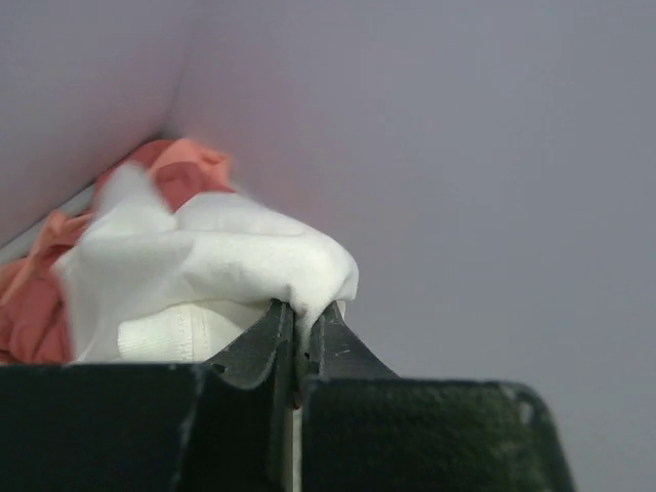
How much distance separates the camera from the spot at pixel (560, 80)?
Maybe 12.8 inches.
Is the separation between the spot at pixel (305, 145) and the camera under 11 inches?
no
Guess how far the spot at pixel (376, 167) is from the lens.
Roughly 17.9 inches.
